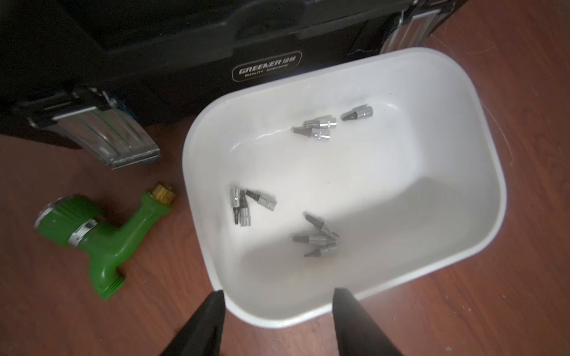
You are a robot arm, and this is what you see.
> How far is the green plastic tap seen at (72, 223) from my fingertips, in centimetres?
It's 19.1 cm.
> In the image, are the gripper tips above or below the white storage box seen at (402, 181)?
In the image, the gripper tips are below the white storage box seen at (402, 181).
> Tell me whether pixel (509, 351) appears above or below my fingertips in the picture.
Pixel (509, 351) appears below the fingertips in the picture.
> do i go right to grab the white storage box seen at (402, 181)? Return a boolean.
true
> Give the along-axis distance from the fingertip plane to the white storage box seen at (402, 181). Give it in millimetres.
Something like 136 mm.
